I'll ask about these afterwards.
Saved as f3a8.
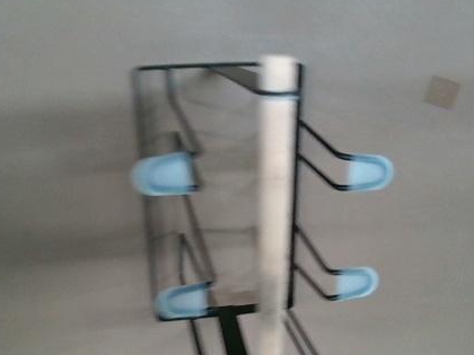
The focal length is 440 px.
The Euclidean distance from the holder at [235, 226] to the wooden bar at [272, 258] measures 17.8 cm.
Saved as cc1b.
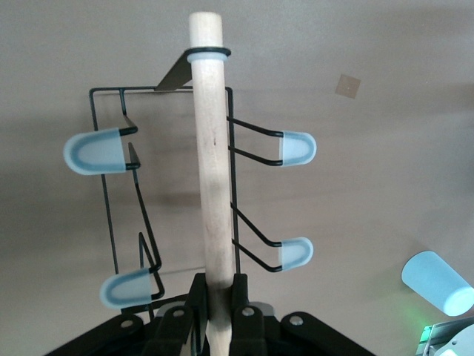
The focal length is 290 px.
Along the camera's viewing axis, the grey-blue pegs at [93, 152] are 12.9 cm out.
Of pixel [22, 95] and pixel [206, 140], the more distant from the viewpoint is pixel [22, 95].
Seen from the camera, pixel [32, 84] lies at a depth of 28.1 cm.
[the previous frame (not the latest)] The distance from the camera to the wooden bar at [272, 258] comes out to 21.5 cm.
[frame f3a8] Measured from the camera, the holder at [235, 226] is 39.2 cm away.
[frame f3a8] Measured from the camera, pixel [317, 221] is 40.6 cm away.
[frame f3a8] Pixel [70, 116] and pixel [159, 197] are 9.6 cm apart.
